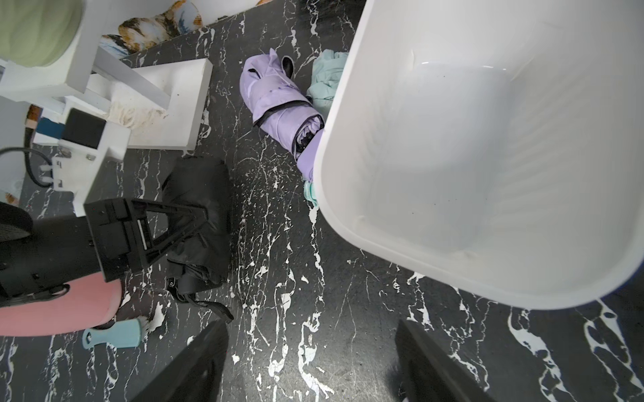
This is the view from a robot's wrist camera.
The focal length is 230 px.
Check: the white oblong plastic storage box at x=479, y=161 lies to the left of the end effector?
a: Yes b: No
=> b
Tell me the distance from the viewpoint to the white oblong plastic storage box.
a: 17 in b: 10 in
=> b
